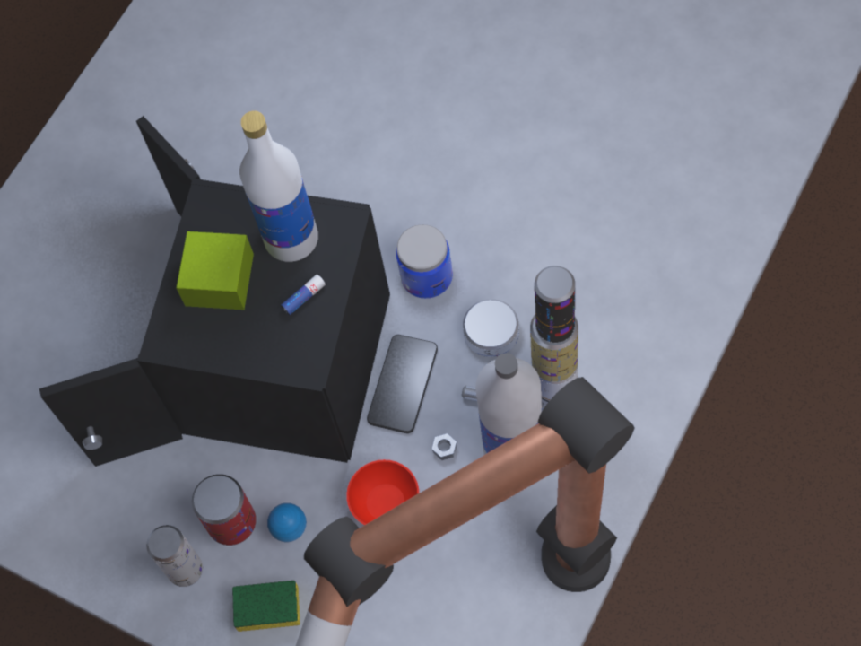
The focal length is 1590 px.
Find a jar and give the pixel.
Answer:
(424, 261)

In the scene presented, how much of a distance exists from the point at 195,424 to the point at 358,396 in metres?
0.245

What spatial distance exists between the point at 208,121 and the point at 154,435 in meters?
0.575

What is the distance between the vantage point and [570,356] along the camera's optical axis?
2189 mm

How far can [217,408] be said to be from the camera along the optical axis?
2.255 metres

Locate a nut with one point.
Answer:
(441, 440)

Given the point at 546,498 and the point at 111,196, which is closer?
the point at 546,498

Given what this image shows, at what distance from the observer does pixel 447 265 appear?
2405 millimetres

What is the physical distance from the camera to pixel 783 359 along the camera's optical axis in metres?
3.175

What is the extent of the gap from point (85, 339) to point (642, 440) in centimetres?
87.4

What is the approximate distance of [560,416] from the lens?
1.783 meters

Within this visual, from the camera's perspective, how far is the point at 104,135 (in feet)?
8.638

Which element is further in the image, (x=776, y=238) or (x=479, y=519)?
(x=776, y=238)

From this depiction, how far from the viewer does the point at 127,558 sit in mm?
2320

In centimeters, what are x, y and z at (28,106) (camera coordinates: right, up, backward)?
(-90.4, 48.7, -357.0)

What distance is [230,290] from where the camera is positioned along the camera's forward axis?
2.114m

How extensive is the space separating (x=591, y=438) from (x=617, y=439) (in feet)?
0.114

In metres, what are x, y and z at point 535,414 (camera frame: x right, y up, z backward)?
(0.144, -0.125, -2.162)

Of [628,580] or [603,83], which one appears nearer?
[603,83]
